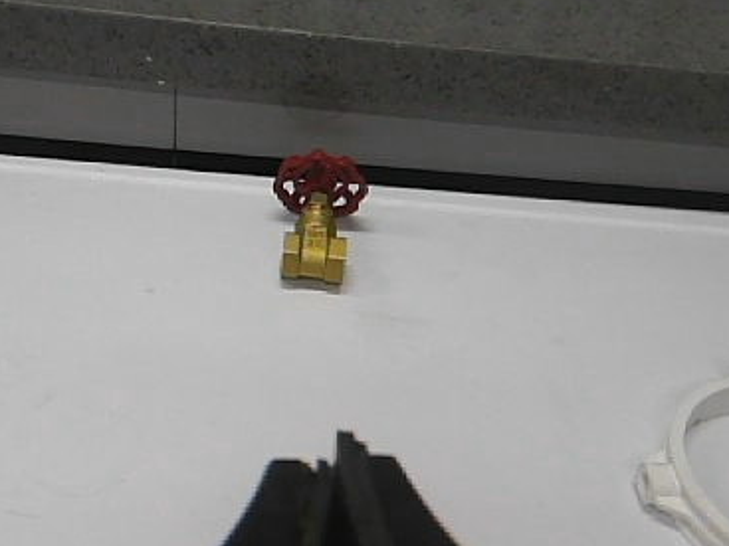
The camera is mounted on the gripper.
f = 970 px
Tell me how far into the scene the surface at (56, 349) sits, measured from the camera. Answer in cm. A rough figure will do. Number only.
46
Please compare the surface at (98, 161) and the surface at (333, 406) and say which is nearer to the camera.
surface at (333, 406)
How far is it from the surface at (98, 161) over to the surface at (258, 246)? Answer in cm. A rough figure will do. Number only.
13
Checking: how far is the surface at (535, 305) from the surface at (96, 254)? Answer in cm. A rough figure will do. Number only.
24
